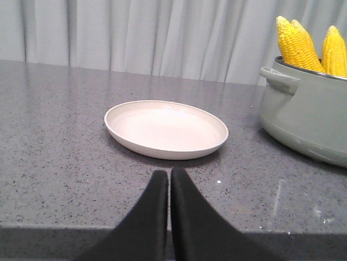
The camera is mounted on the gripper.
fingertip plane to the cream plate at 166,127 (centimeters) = 32.3
